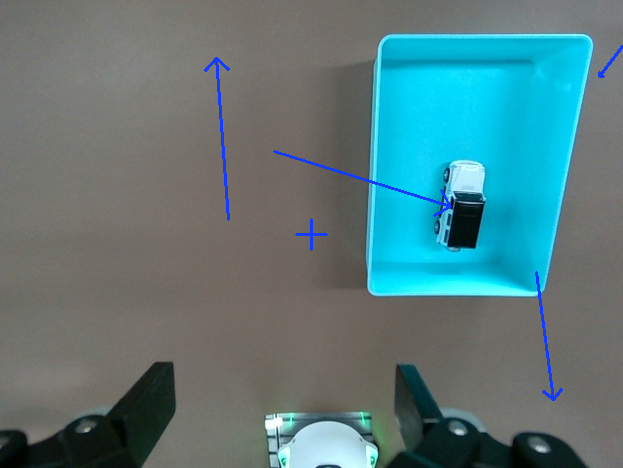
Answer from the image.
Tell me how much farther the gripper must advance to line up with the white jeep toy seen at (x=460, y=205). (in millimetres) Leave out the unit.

369

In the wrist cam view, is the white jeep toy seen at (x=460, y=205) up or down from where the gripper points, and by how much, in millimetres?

up: 60

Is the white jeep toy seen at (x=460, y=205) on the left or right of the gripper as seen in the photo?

right

